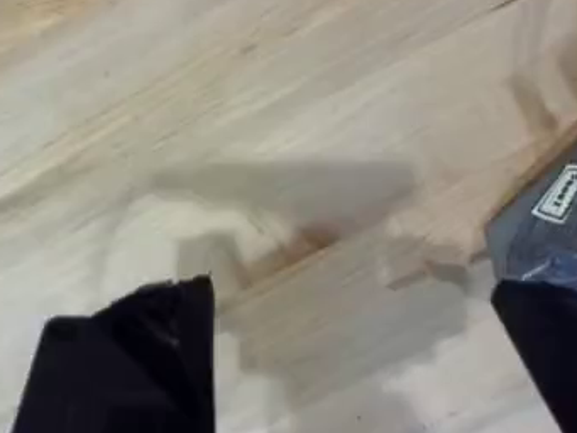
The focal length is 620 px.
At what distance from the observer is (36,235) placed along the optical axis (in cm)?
41.8

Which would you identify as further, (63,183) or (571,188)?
(63,183)

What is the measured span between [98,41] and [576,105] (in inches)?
12.79

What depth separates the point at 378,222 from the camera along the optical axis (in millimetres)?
428

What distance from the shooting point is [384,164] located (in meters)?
0.43

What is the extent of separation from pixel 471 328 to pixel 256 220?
161mm

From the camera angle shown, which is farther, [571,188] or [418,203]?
[418,203]

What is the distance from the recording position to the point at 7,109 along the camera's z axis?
421 mm

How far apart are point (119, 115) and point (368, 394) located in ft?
0.84

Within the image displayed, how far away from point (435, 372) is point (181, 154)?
0.23m

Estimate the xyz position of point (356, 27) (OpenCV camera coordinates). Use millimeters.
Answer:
(45, -127, 433)

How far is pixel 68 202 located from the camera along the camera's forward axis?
0.42 metres

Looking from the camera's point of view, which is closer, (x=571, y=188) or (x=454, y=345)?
(x=571, y=188)

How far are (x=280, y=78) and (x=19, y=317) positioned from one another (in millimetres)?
247

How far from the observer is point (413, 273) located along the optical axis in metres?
0.43

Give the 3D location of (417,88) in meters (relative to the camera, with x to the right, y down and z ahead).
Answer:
(0.085, -0.085, 0.433)

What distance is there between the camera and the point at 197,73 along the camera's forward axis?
1.402ft

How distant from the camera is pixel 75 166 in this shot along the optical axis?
42.1 centimetres

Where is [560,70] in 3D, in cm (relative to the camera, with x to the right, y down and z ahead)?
(17.8, -9.6, 43.7)

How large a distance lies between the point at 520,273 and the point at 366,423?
0.14m

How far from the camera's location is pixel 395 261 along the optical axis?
0.43m
